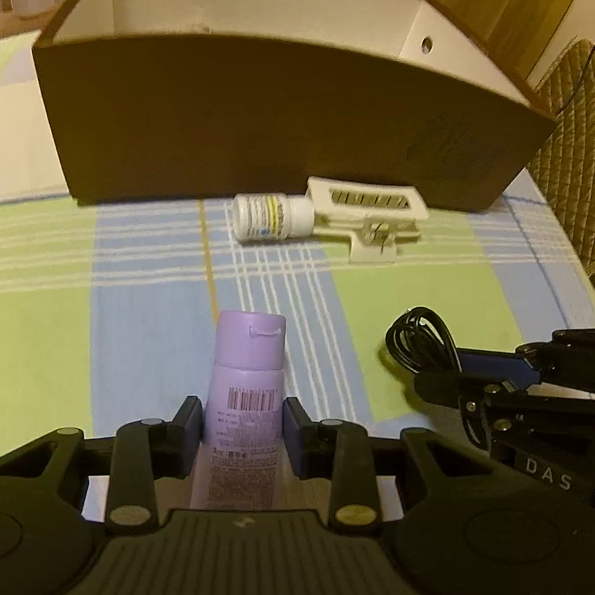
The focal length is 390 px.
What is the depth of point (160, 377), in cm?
19.5
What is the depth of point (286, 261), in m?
0.238
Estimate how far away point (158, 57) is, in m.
0.150
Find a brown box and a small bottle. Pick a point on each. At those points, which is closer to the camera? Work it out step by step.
Brown box: at (186, 90), depth ~ 17.0 cm
Small bottle: at (237, 458), depth ~ 13.5 cm
Compare the depths: 13.5 < 17.0
Closer: small bottle
